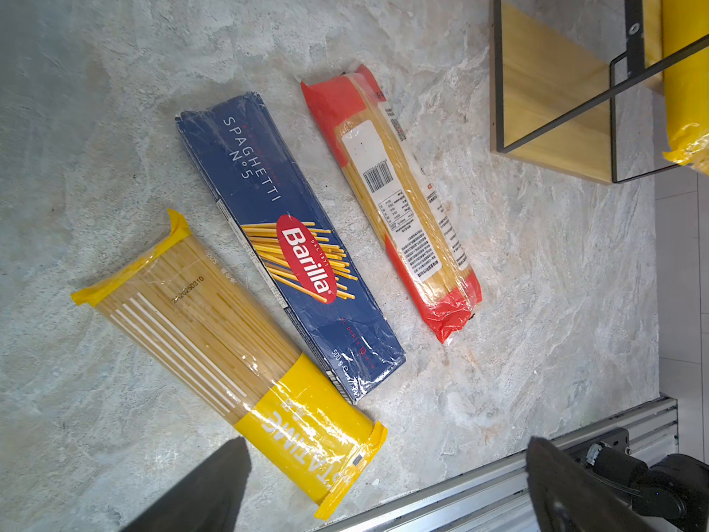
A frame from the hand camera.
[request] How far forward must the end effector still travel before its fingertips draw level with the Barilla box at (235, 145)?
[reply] Still 20.2 cm.
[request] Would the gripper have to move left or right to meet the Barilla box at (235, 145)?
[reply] Left.
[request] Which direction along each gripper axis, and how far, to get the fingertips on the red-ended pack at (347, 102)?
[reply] Move the gripper 4.4 cm left, 10.0 cm up and 27.8 cm forward.
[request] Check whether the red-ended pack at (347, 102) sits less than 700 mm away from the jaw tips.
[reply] Yes
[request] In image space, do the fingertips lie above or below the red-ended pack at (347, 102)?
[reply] In the photo, the fingertips are below the red-ended pack at (347, 102).
